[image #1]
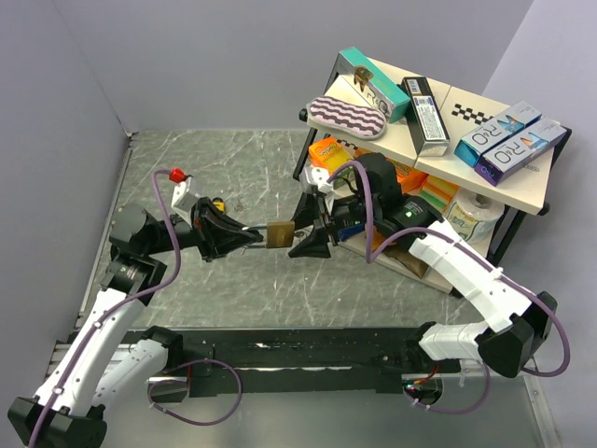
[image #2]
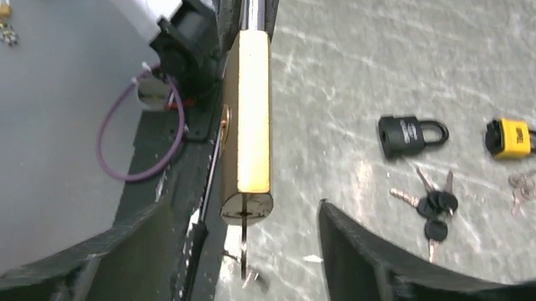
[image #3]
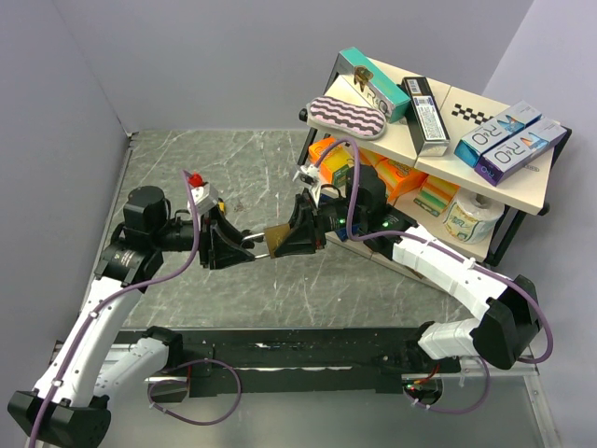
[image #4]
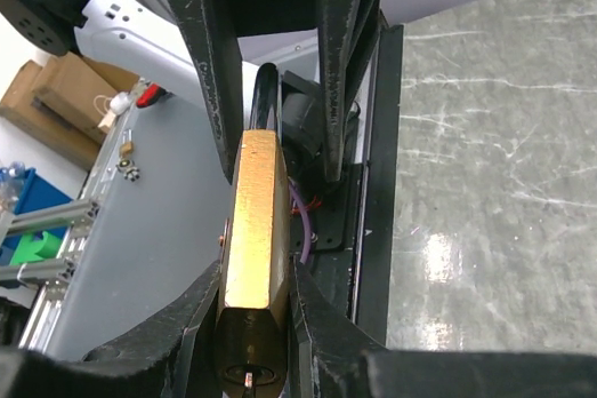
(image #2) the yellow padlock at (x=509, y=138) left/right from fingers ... Right 326mm.
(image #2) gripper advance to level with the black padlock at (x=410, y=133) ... 252mm.
